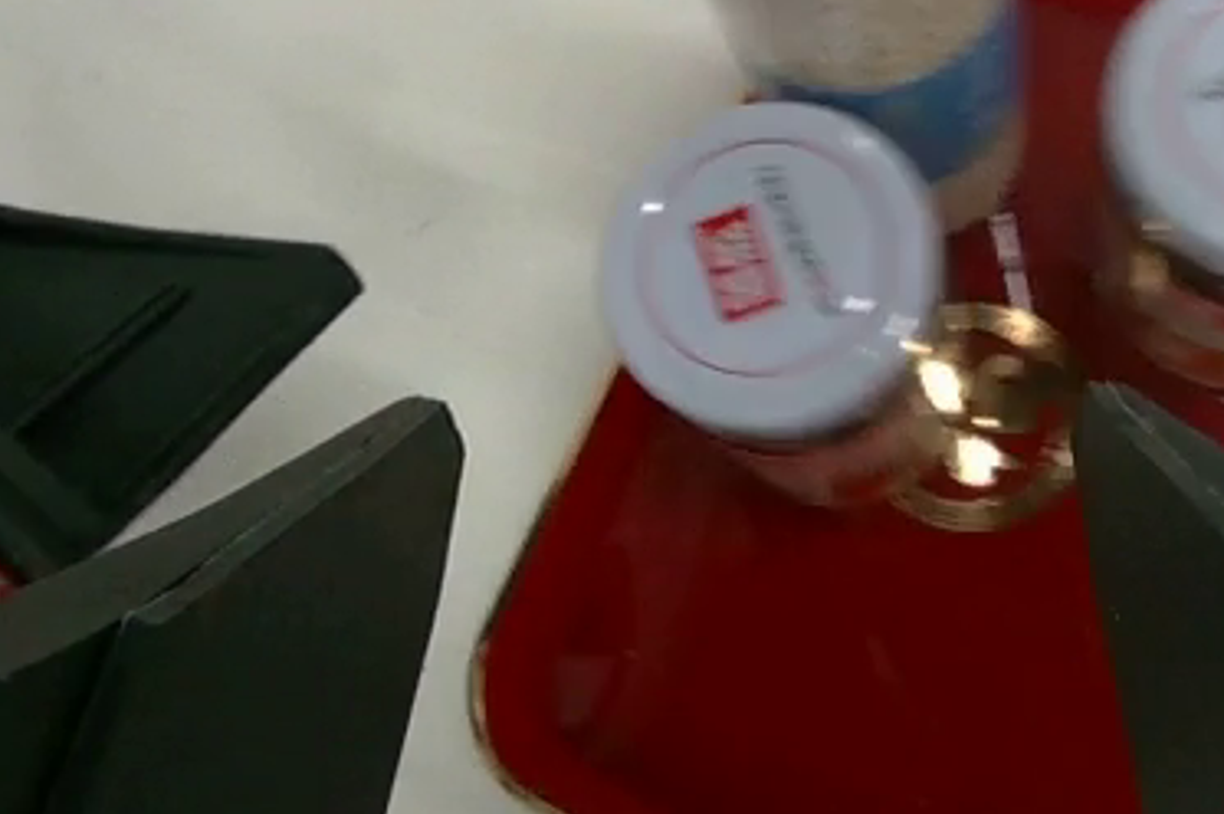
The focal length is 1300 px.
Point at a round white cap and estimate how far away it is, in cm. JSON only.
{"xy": [776, 251], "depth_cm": 22.7}
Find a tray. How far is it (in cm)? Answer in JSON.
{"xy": [835, 720], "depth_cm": 29.1}
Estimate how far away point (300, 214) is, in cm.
36.6
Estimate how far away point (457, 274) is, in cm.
34.9
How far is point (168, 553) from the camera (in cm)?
9.7
